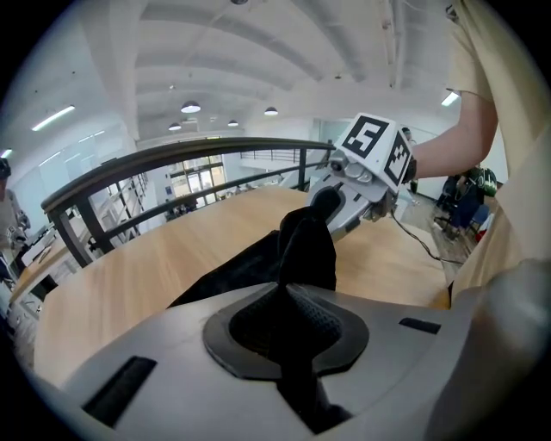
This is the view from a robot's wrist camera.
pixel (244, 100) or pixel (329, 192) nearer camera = pixel (329, 192)
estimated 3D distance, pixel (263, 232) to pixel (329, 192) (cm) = 22
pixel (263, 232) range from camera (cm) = 36
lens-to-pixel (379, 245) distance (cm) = 30
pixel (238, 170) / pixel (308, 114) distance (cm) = 501
